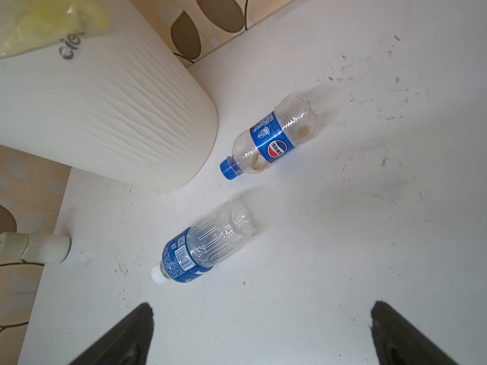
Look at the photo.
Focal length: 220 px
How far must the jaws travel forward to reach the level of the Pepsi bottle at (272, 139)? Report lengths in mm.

227 mm.

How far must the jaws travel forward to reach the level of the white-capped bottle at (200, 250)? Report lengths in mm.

158 mm.

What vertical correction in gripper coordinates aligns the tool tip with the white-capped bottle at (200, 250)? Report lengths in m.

0.105 m down.

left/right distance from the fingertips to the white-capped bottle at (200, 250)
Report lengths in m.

0.078 m left.

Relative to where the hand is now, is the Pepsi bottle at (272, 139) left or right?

Right.

